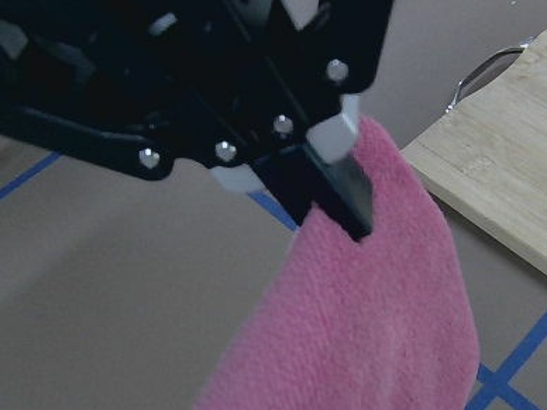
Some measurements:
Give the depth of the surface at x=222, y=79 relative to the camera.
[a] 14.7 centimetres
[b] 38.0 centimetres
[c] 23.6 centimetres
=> a
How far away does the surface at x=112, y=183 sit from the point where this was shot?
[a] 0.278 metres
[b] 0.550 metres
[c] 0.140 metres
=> b
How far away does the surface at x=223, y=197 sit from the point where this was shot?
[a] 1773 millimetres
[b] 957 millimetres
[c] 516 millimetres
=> c
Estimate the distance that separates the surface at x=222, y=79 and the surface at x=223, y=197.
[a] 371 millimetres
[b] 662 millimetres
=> a
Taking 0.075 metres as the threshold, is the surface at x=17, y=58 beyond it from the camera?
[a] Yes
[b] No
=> a
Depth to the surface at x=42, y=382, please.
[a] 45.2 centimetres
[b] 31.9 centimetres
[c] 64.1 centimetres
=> a
